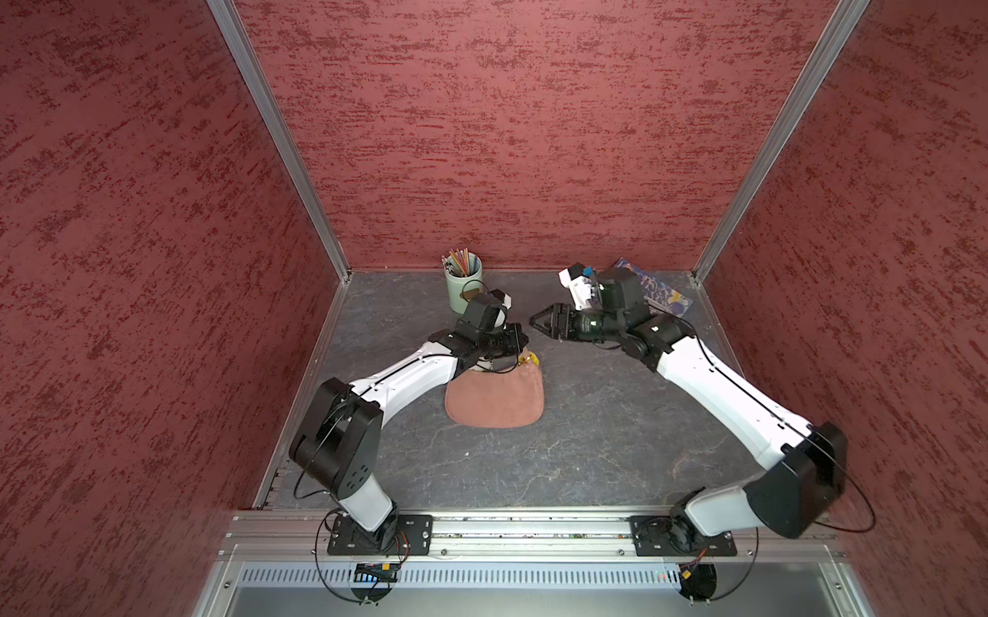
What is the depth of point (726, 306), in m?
1.148
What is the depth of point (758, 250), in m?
0.999
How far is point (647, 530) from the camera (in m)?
0.755
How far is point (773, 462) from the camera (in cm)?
43.8
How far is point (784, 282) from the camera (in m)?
0.902
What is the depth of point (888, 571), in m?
0.657
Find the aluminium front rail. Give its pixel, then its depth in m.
(517, 536), 0.767 m
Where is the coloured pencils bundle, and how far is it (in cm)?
(462, 262), 106.0 cm
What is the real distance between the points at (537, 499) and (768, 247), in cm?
84.9
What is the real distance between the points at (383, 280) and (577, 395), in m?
0.709
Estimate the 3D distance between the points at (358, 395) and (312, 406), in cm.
5.9
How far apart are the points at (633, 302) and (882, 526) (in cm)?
62.5
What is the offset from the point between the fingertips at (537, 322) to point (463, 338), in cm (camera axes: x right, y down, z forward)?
-14.2, 2.5, -8.3
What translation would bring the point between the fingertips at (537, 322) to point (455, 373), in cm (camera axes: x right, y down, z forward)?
-15.1, 8.2, -12.1
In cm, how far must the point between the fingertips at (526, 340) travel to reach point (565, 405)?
21.0
